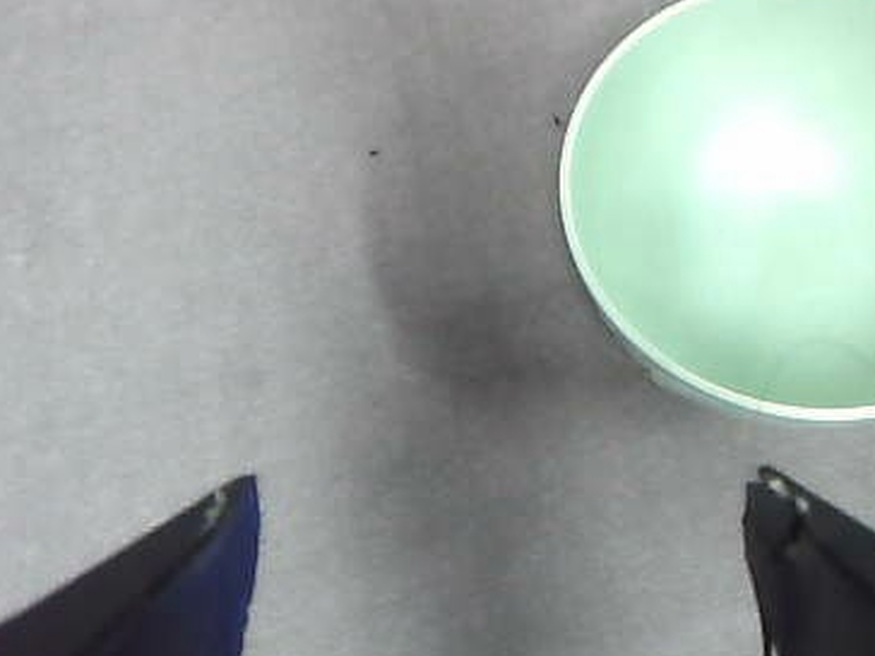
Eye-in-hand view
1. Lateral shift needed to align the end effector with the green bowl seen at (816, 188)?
112 millimeters to the right
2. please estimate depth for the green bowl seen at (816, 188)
395 millimeters
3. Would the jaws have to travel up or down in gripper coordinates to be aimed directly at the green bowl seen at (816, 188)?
down
